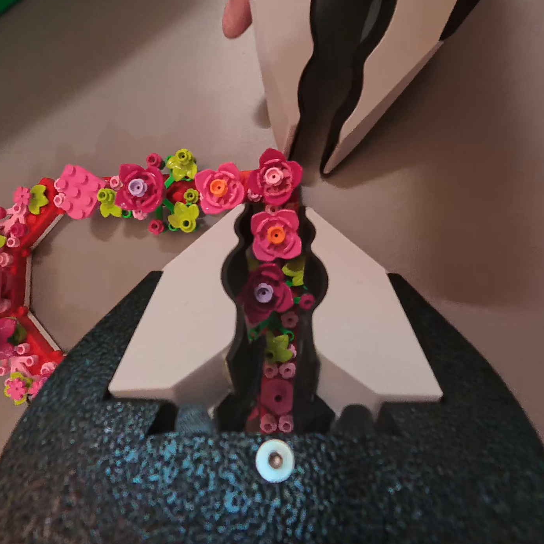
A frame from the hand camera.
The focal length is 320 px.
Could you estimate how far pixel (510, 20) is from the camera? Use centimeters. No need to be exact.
Approx. 13 cm.
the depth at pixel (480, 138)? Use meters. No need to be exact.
Approx. 0.14 m.
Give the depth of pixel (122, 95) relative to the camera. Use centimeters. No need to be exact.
Approx. 17 cm.
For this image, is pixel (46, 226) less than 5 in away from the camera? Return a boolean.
False
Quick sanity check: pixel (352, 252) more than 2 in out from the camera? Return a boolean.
True
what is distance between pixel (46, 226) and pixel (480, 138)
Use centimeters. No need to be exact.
Approx. 22 cm.
